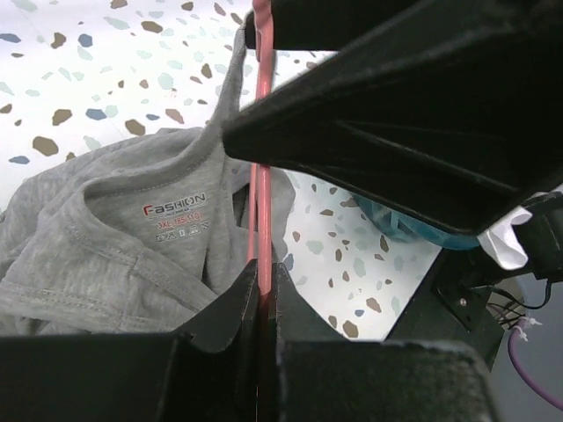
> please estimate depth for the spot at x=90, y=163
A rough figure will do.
26 cm
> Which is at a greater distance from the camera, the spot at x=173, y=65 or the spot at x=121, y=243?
The spot at x=173, y=65
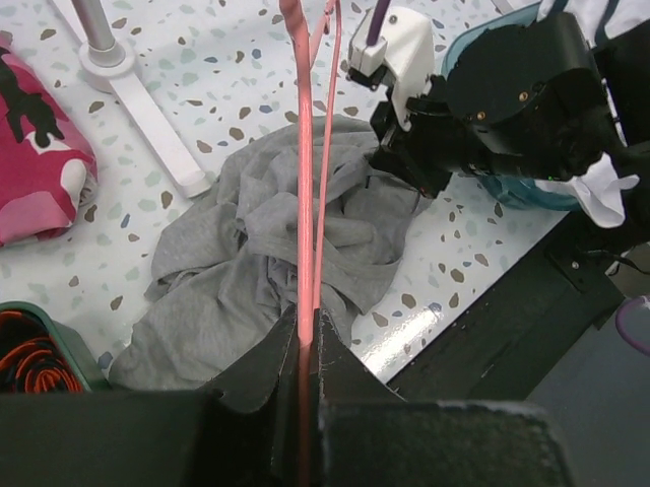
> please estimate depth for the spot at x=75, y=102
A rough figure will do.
43 cm
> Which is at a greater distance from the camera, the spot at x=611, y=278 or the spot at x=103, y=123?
The spot at x=611, y=278
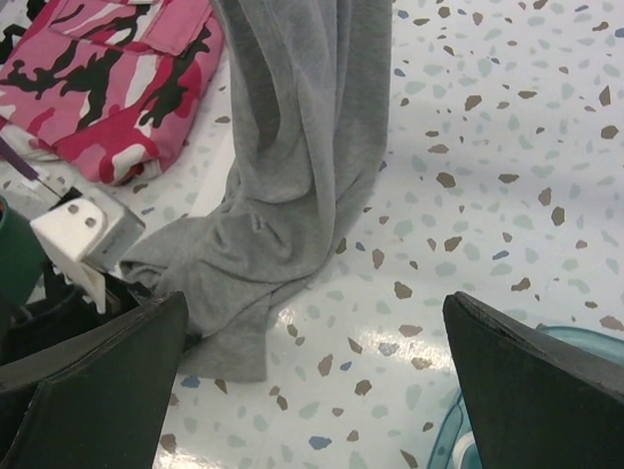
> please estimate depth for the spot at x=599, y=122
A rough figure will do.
47 cm
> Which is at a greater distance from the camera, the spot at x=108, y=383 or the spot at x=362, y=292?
The spot at x=362, y=292
